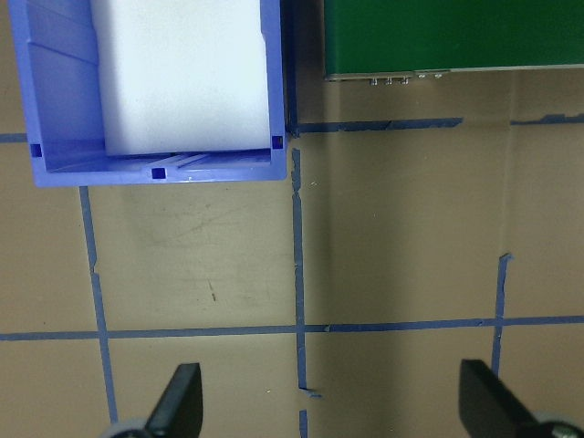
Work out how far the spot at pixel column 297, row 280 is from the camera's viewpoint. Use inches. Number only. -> 20
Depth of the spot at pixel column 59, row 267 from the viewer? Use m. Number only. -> 0.50
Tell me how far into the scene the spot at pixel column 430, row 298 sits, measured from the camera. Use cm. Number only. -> 50
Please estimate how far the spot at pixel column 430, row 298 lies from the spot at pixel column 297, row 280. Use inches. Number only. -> 6
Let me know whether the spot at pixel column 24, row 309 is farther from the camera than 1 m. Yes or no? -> No
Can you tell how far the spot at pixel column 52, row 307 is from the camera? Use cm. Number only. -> 51
